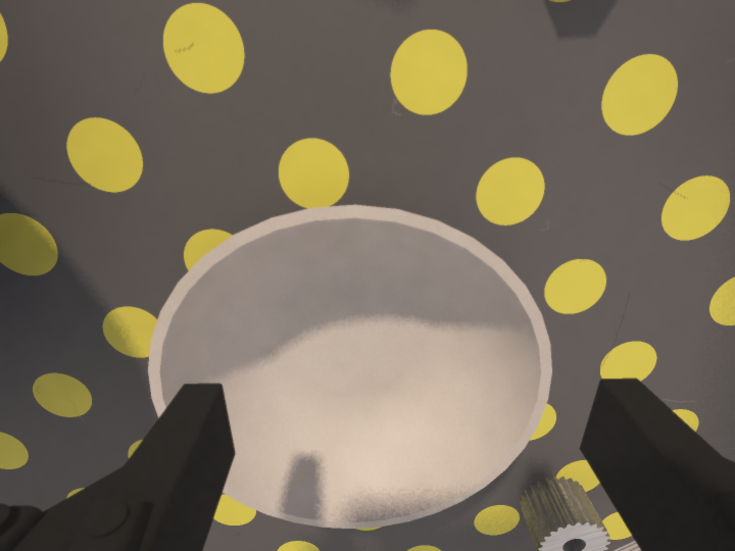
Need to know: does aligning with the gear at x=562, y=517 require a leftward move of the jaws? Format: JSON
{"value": false}

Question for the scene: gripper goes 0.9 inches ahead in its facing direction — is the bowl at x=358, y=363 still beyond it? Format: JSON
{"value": true}

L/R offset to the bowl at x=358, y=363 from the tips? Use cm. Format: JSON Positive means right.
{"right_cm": -1.1}

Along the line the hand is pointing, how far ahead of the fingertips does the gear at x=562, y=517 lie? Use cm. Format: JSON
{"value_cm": 3.7}

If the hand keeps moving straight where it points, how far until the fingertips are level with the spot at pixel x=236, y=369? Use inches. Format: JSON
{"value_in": 1.7}

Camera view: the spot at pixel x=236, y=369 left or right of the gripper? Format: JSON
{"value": "left"}

